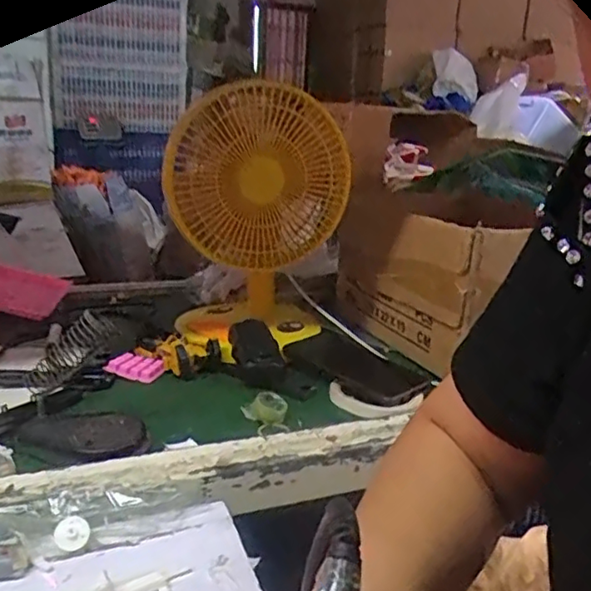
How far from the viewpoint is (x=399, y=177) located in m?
2.105

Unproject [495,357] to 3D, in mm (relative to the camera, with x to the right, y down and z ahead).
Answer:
(117, 36, 358)

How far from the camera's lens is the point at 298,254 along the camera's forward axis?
765 mm

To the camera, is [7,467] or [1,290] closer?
[7,467]

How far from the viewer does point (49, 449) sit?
0.529 metres

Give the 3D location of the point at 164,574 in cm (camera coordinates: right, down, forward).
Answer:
(-8.6, 18.4, 40.5)

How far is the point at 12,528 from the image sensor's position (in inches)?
17.03

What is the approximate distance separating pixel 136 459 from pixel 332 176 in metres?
0.390

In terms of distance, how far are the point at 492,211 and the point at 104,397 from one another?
0.686 m

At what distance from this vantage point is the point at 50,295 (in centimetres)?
97.4

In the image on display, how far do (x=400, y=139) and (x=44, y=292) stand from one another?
158.8cm

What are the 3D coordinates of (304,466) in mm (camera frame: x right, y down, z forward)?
(8, 148, 531)

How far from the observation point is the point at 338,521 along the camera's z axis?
0.719 ft

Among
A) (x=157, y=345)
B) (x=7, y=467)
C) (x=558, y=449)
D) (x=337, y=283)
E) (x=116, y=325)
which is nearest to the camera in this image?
(x=558, y=449)

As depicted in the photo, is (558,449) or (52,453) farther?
(52,453)

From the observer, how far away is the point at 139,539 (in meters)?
0.439

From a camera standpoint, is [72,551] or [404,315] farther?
[404,315]

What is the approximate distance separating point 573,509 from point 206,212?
1.663 ft

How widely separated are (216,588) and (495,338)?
0.780ft

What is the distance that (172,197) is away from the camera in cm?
66.5

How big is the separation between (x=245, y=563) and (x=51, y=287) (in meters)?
0.682

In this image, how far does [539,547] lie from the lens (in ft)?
1.971

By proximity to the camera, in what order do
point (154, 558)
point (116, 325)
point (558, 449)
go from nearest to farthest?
point (558, 449), point (154, 558), point (116, 325)
